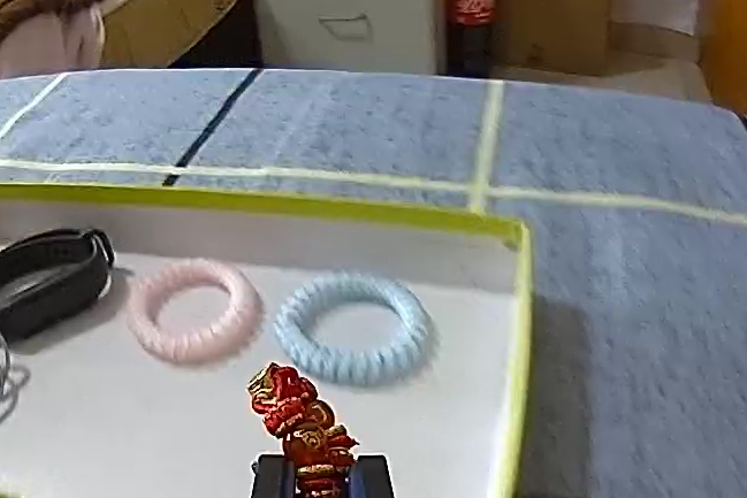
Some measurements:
Q1. Before I do anything, I need to know how wide the pink coil located at (193, 346) is. Give it in cm.
A1. 5.3

Q2. What's the spatial distance between the black wristband located at (8, 305) and the pink coil located at (193, 346) (cm)?
A2. 8.1

Q3. How far is the pink coil located at (193, 346) from me, looking through this camera (cm)?
A3. 25.5

